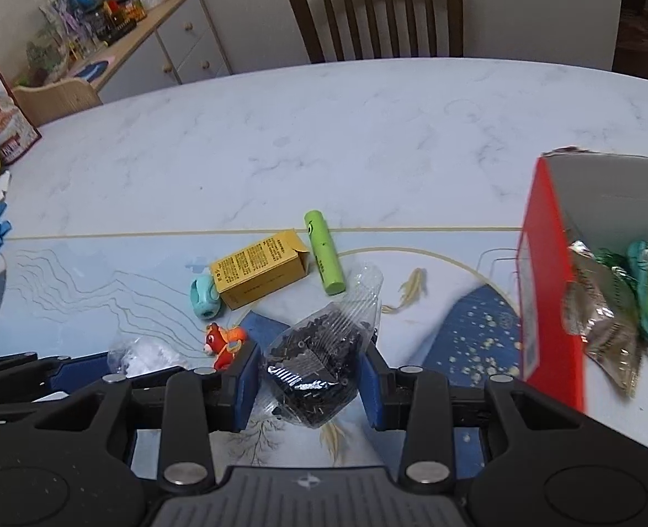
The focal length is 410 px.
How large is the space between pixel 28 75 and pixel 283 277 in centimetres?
88.3

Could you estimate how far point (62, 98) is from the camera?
663 mm

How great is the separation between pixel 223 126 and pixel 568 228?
422 mm

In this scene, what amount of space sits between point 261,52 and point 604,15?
3.656ft

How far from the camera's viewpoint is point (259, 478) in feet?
0.184

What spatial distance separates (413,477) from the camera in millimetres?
57

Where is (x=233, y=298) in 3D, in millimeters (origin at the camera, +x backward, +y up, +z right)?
(-330, -28, -74)

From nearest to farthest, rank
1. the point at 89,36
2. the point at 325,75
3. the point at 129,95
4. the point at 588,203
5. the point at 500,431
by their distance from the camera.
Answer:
1. the point at 500,431
2. the point at 588,203
3. the point at 325,75
4. the point at 129,95
5. the point at 89,36

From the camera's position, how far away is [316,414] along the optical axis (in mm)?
128

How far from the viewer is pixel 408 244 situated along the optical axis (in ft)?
1.129

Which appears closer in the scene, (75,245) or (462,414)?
(462,414)

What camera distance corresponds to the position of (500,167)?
37.1 centimetres

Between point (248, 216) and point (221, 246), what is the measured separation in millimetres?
41

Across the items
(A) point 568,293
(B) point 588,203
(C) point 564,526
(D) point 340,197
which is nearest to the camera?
(C) point 564,526

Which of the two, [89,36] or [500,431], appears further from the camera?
[89,36]

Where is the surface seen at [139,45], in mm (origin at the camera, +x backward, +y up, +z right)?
(-790, 502, -421)

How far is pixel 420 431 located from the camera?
0.233 feet

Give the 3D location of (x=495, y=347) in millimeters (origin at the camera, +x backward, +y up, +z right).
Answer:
(-278, -61, 125)

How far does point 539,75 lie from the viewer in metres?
0.444

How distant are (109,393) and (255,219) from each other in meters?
0.328

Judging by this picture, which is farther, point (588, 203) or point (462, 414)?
point (588, 203)

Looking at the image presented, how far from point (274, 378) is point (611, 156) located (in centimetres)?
24.4

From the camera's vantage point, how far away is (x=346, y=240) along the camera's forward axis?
36.1 centimetres
